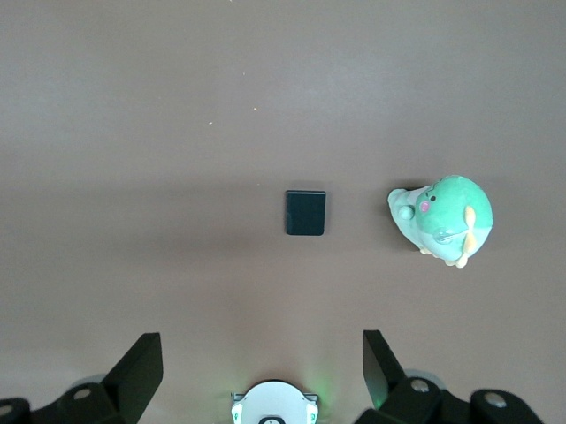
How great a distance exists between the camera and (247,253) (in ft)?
2.188

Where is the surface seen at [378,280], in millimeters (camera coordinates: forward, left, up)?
(678, -184, -133)

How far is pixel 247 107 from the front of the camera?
60.1 cm

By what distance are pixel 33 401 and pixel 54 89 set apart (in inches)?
26.62

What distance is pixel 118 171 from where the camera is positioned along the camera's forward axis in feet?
2.067

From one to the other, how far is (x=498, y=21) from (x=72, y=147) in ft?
2.524

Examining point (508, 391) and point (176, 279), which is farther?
point (508, 391)

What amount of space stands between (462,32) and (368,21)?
0.159m

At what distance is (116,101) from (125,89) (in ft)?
0.086

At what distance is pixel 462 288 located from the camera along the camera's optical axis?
0.680 metres

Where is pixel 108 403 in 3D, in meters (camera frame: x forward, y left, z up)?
(0.099, 0.052, -0.056)

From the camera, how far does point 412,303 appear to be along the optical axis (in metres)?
0.689

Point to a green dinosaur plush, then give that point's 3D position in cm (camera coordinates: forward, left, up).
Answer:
(442, 220), at (47.1, -21.8, -1.0)

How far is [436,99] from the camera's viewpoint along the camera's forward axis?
23.39 inches

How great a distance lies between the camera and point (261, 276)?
67.9 cm

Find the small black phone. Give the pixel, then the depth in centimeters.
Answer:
[305, 213], 63.4 centimeters

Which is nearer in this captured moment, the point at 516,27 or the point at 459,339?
the point at 516,27

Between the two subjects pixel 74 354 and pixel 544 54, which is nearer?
pixel 544 54

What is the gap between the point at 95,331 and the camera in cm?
71.3
